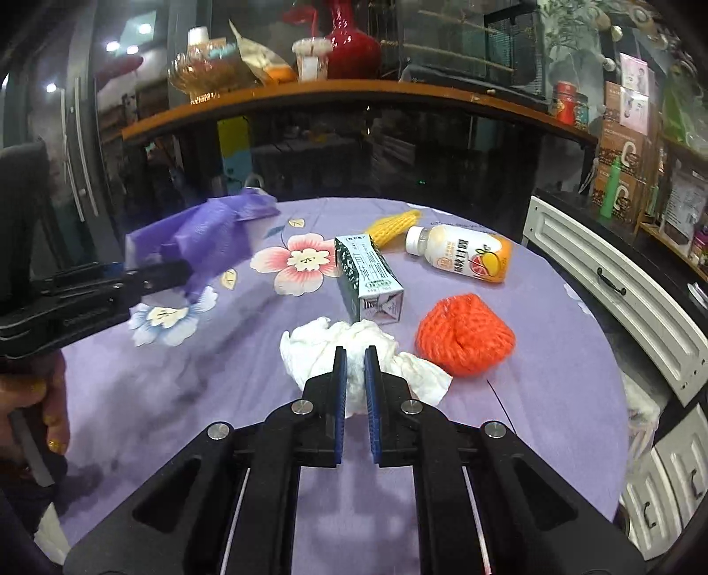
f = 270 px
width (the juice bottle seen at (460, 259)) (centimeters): 6.1
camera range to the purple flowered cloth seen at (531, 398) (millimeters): 189
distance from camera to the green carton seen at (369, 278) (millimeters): 263
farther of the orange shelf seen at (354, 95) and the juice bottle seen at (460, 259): orange shelf
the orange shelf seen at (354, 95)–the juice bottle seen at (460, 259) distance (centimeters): 48.4
